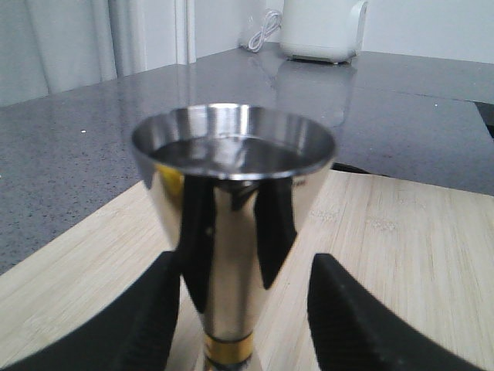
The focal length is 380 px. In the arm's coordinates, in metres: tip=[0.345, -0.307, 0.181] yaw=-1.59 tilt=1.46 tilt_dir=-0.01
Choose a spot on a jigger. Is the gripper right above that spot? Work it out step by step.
Jigger: pixel (227, 218)
Where the gripper would land: (246, 278)
Gap right in the picture ≈ -0.004 m
Gap up in the picture ≈ -0.028 m, after correcting for the viewing angle (in raw pixels, the point is above the landing spot)
Picture right, in the arm's axes = (cos(yaw), sin(yaw)) = (cos(-1.59), sin(-1.59)) = (-0.019, -1.000)
Picture up, in the arm's axes = (-sin(yaw), cos(yaw)) = (1.000, -0.019)
Move = gap right × picture right + gap up × picture up = -0.004 × (-0.019, -1.000) + (-0.028) × (1.000, -0.019) = (-0.028, 0.005) m
Target = tip + move = (0.345, -0.307) + (-0.028, 0.005) = (0.317, -0.302) m
Distance to move = √((-0.028)² + 0.005²) = 0.028 m
Lined up (within 0.02 m)? 0.028 ≥ 0.02, so no
